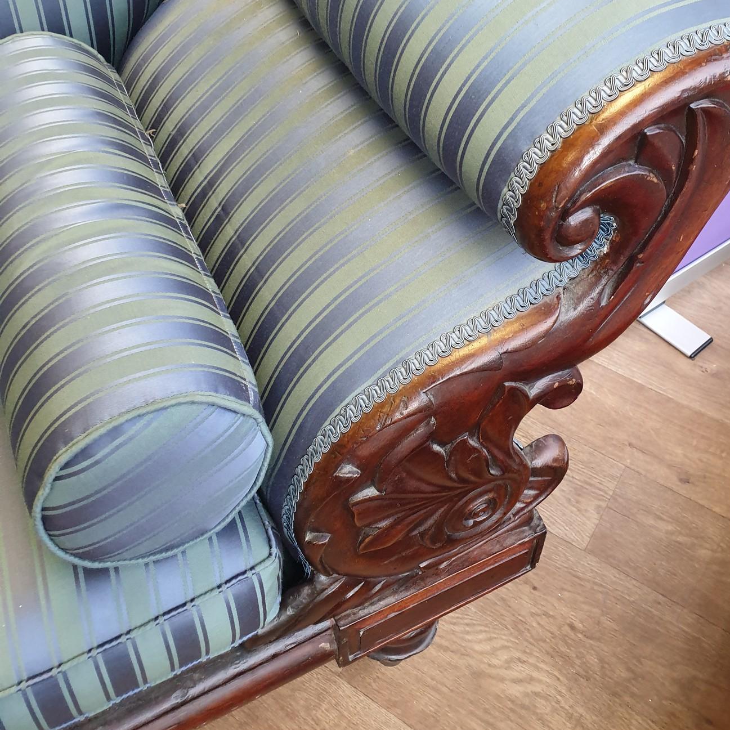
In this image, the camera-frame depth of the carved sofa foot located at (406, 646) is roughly 127 cm.
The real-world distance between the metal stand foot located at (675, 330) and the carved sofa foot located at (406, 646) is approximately 67 cm.
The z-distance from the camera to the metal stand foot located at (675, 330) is 175 cm.
